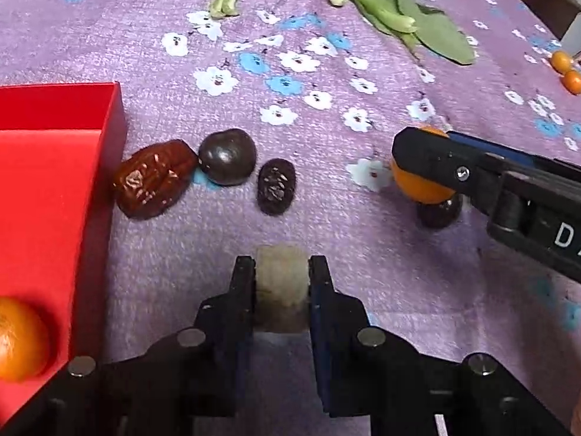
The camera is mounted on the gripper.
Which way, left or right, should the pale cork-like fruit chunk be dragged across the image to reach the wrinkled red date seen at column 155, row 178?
left

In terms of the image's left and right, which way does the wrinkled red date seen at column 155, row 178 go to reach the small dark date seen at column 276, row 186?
right

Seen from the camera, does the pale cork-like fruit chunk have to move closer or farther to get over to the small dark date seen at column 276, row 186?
farther

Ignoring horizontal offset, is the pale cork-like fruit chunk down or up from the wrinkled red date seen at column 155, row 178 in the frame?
down

